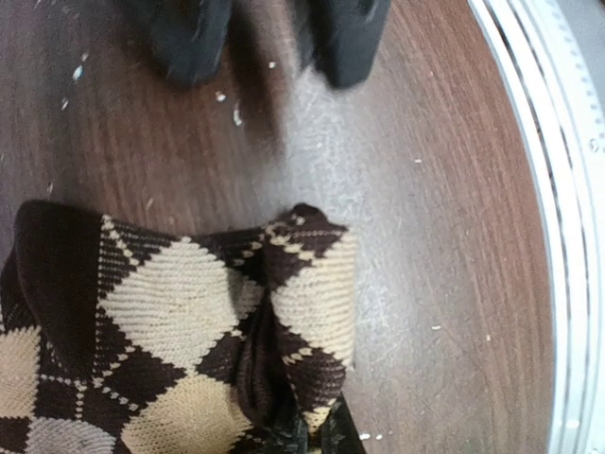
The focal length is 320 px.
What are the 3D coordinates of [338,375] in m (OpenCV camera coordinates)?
(0.007, 0.034, 0.073)

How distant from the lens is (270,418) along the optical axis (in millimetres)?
87

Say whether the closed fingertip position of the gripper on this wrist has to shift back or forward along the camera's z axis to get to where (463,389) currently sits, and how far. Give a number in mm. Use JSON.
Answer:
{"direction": "forward", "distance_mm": 27}

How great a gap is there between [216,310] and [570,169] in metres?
0.20

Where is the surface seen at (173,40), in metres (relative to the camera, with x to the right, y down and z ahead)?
(-0.037, -0.054, 0.070)

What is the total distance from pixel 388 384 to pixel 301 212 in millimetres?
72

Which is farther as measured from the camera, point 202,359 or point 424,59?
point 424,59

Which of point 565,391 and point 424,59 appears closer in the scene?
point 424,59

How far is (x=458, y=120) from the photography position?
12.0 cm

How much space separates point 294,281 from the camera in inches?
2.80

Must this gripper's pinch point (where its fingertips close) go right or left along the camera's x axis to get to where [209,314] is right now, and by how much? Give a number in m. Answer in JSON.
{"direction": "left", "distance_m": 0.031}

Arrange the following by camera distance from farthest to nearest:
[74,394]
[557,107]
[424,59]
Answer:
[557,107] > [424,59] > [74,394]

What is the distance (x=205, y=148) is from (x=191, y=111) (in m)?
0.01

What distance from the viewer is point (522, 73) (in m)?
0.14

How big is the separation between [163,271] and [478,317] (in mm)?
123

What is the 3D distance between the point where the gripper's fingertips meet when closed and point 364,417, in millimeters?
28

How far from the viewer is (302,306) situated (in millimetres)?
71

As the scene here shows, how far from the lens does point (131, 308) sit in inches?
3.24

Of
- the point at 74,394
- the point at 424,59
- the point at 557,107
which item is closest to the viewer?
the point at 74,394

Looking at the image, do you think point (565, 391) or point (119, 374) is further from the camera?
point (565, 391)

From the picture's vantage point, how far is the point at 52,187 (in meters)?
0.08

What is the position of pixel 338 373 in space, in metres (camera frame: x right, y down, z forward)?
(0.007, 0.034, 0.073)

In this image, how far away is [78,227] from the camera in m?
0.08

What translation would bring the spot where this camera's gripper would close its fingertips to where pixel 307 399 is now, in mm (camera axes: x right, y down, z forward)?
(-2, -13, -21)

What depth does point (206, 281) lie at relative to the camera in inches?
3.49

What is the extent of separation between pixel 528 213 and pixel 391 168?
8.3cm

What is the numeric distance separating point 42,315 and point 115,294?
0.03 m
